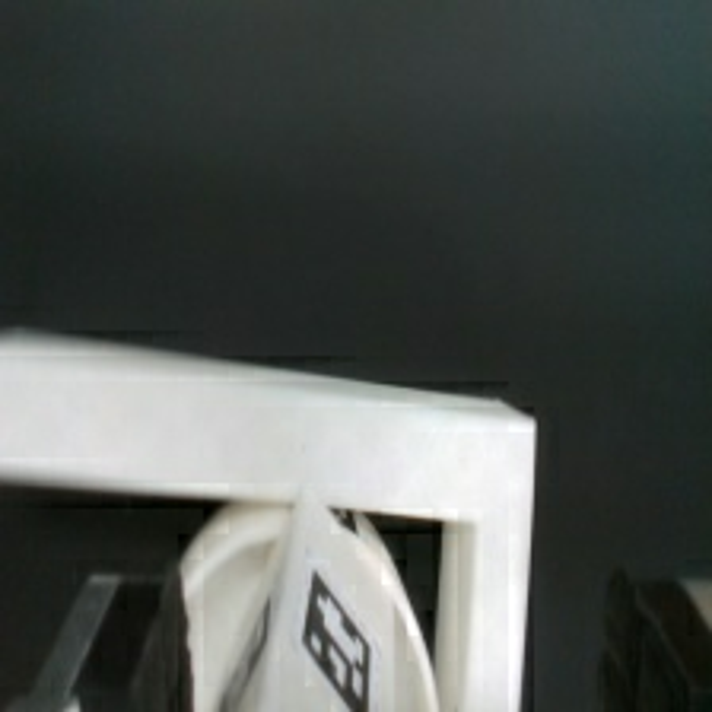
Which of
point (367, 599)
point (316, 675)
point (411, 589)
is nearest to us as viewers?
point (316, 675)

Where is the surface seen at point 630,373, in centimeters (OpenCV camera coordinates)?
(11.0, 0.5, 20.6)

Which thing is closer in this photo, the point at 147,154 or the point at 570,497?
the point at 147,154

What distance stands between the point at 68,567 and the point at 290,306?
0.293ft

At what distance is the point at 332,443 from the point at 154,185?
0.260ft

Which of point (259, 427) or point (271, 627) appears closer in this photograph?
point (271, 627)

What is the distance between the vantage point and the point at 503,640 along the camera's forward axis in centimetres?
16.8

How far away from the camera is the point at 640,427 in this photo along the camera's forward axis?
0.208 m

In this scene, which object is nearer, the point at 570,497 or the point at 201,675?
the point at 201,675

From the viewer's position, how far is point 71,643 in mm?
69

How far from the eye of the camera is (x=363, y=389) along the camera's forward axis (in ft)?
0.534

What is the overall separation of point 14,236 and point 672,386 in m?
0.248

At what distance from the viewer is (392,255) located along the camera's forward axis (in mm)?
187

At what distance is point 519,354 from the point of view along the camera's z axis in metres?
0.197

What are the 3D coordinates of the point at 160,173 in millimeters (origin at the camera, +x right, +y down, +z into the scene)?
(-68, -34, 171)

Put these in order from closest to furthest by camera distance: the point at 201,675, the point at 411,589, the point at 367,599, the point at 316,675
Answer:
the point at 316,675 < the point at 367,599 < the point at 201,675 < the point at 411,589

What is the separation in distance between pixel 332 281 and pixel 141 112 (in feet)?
0.235

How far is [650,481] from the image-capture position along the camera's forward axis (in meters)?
0.210

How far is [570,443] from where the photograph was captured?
202mm

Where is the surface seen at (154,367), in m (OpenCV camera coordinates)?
(-0.060, 0.003, 0.147)

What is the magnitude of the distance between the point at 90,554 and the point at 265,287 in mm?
78

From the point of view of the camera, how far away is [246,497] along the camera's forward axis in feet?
0.496

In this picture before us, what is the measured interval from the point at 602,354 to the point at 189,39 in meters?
0.170
